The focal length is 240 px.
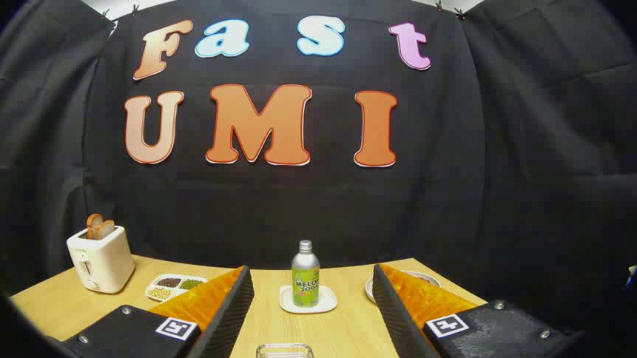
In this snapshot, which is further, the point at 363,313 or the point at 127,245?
the point at 127,245

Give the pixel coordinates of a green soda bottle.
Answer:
(305, 274)

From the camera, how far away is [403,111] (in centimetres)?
85.1

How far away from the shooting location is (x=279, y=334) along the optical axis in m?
0.387

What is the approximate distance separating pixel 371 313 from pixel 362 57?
3.180 ft

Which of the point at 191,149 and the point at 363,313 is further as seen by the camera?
the point at 191,149

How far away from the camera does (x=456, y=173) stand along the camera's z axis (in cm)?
88.5

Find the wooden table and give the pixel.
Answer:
(352, 345)

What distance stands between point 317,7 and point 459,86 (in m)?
0.749

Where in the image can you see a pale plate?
(425,277)

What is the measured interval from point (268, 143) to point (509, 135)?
103.3 centimetres

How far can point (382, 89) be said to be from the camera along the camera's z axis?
2.753 feet

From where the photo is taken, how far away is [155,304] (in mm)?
413

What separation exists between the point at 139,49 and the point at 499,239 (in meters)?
1.948

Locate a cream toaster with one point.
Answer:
(100,257)

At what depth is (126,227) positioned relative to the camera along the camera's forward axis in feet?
2.578

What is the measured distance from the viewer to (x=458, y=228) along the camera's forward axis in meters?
0.897

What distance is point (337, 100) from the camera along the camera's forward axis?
824 millimetres

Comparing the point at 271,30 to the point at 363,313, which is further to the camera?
the point at 271,30

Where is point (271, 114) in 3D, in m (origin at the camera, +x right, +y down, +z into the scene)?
(-0.164, -0.257, 0.803)

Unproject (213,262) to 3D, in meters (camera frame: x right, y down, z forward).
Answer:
(-0.398, 0.372, 0.815)
